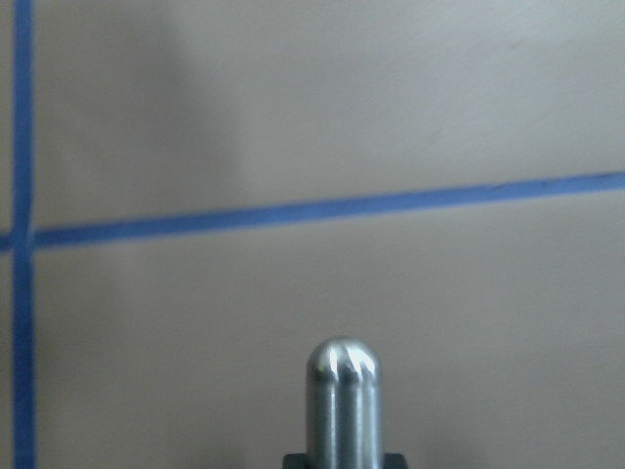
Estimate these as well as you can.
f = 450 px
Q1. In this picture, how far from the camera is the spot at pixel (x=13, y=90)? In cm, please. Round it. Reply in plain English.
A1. In camera coordinates, the spot at pixel (x=13, y=90) has a depth of 23 cm.

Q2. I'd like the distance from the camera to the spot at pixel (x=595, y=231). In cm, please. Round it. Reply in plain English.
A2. In this image, the depth of the spot at pixel (x=595, y=231) is roughly 24 cm.

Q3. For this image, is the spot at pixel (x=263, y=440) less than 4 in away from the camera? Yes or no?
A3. no

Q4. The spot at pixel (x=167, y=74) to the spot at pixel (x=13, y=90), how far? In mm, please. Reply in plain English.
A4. The Euclidean distance from the spot at pixel (x=167, y=74) to the spot at pixel (x=13, y=90) measures 76 mm.

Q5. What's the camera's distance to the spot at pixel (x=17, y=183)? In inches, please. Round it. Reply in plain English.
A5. Measured from the camera, the spot at pixel (x=17, y=183) is 9 in away.

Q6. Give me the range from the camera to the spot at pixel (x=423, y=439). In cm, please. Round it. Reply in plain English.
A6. From the lens, the spot at pixel (x=423, y=439) is about 22 cm away.

